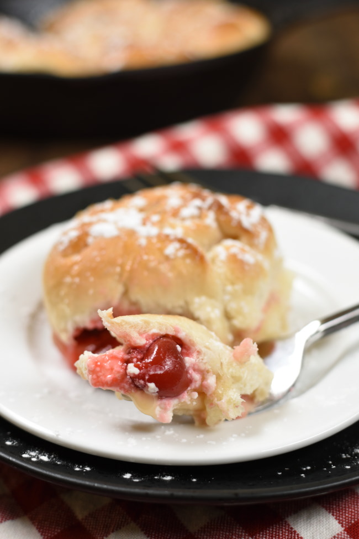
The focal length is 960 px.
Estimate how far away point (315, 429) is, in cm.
29.1
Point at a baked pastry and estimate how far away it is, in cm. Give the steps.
Position in the image: (167, 267)
Edge pixels: (43, 276), (281, 261)
Size in the image = sqrt((281 - 43)**2 + (276 - 261)**2) = 238 px
Physical size ~ 8.3 cm
Depth = focal length * physical size / size in the image = 960 * 8.3 / 238 = 33.5 cm
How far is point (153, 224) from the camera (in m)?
0.34
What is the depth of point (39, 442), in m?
0.30
